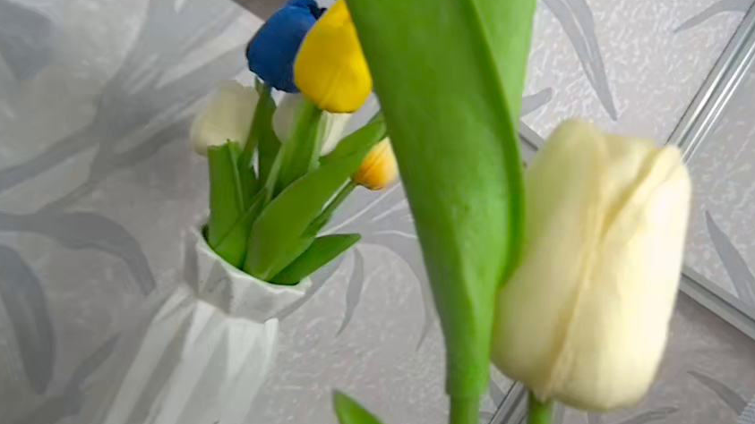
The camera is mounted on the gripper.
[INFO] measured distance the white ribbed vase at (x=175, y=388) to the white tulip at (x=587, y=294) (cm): 28
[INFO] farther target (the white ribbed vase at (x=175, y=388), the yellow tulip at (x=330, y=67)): white ribbed vase
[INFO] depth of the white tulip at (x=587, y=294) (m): 0.09
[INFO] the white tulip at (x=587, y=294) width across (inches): 1
